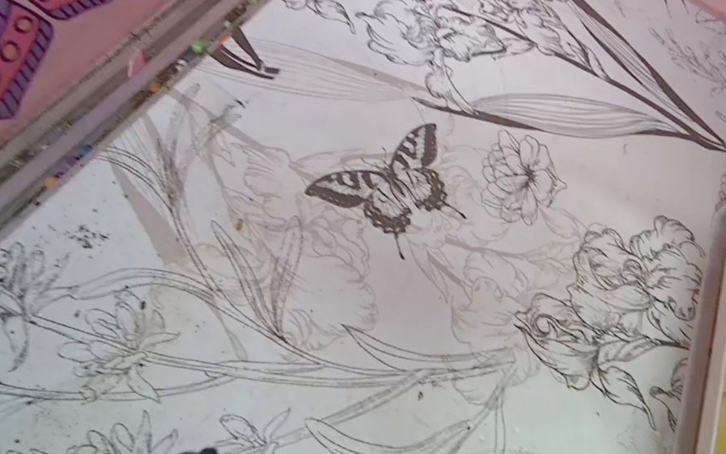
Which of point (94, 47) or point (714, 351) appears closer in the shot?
point (714, 351)

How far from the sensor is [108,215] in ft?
1.030

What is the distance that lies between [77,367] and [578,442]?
0.238 m

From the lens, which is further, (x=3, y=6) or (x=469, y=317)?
(x=3, y=6)

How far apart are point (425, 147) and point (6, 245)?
0.213 m

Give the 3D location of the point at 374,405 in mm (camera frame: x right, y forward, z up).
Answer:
(9, 285, -81)

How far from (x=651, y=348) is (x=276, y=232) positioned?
222mm

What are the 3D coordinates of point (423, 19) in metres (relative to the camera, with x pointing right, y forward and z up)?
(0.045, 0.391, 0.141)

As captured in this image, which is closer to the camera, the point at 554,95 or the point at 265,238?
the point at 265,238

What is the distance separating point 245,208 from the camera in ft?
1.055

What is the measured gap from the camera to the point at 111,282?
0.300 meters

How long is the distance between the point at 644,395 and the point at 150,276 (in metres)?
0.265

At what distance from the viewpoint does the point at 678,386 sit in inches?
11.56

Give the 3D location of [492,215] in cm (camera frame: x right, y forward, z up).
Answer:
(8.1, 33.2, 0.7)

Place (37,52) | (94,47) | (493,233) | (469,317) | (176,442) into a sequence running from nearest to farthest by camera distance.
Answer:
(176,442), (469,317), (493,233), (37,52), (94,47)

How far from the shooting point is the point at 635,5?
1.359 feet

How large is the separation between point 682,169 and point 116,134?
35.6 cm

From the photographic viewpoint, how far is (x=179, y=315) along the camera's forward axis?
0.970ft

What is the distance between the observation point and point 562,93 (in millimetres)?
374

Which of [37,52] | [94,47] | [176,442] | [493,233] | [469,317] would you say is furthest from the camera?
[94,47]

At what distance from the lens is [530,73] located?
1.246 ft

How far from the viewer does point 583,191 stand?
34.3 cm

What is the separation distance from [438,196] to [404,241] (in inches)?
1.40
